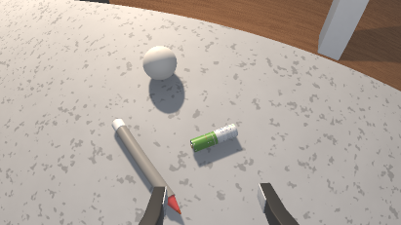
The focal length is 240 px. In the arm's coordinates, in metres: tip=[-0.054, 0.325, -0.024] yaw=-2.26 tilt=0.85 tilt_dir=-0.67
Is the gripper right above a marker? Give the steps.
Marker: at (143, 162)
Spot straight below the gripper: (210, 209)
Offset right in the picture ~ -0.065 m
Offset up in the picture ~ 0.046 m
Picture right, in the arm's axes = (cos(yaw), sin(yaw)) = (cos(-2.26), sin(-2.26)) = (-0.636, -0.772)
Picture up, in the arm's axes = (-sin(yaw), cos(yaw)) = (0.772, -0.636)
Move = offset right * picture right + offset up * picture up = -0.065 * (-0.636, -0.772) + 0.046 * (0.772, -0.636) = (0.077, 0.021) m
Goal = tip + move = (-0.054, 0.325) + (0.077, 0.021) = (0.023, 0.346) m
Length of the move = sqrt(0.077**2 + 0.021**2) = 0.080 m
Lined up (within 0.02 m)? 0.080 >= 0.02, so no
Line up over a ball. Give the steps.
Ball: at (159, 62)
Spot straight below the gripper: (210, 209)
Offset right in the picture ~ -0.054 m
Offset up in the picture ~ 0.158 m
Picture right, in the arm's axes = (cos(yaw), sin(yaw)) = (cos(-2.26), sin(-2.26)) = (-0.636, -0.772)
Picture up, in the arm's axes = (-sin(yaw), cos(yaw)) = (0.772, -0.636)
Move = offset right * picture right + offset up * picture up = -0.054 * (-0.636, -0.772) + 0.158 * (0.772, -0.636) = (0.156, -0.059) m
Goal = tip + move = (-0.054, 0.325) + (0.156, -0.059) = (0.102, 0.266) m
Length of the move = sqrt(0.156**2 + (-0.059)**2) = 0.167 m
Lined up already (within 0.02 m)? 0.167 >= 0.02, so no
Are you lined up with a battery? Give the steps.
Battery: at (214, 137)
Spot straight below the gripper: (210, 209)
Offset right in the picture ~ 0.006 m
Offset up in the picture ~ 0.071 m
Picture right, in the arm's axes = (cos(yaw), sin(yaw)) = (cos(-2.26), sin(-2.26)) = (-0.636, -0.772)
Picture up, in the arm's axes = (-sin(yaw), cos(yaw)) = (0.772, -0.636)
Move = offset right * picture right + offset up * picture up = 0.006 * (-0.636, -0.772) + 0.071 * (0.772, -0.636) = (0.051, -0.050) m
Goal = tip + move = (-0.054, 0.325) + (0.051, -0.050) = (-0.003, 0.275) m
Length of the move = sqrt(0.051**2 + (-0.050)**2) = 0.071 m
Lined up (within 0.02 m)? 0.071 >= 0.02, so no
